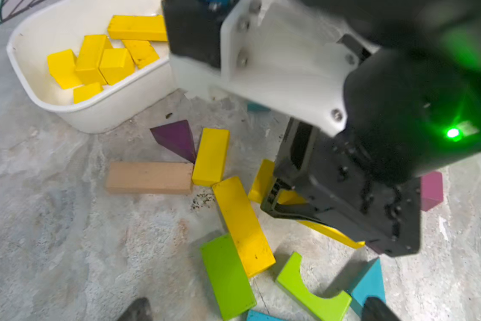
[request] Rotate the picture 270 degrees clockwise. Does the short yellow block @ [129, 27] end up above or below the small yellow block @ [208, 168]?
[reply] Below.
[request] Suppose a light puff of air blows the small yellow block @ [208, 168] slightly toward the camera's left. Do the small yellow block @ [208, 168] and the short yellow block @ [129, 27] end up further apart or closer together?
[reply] Closer together.
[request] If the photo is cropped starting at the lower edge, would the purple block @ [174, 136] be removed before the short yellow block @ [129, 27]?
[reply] Yes.
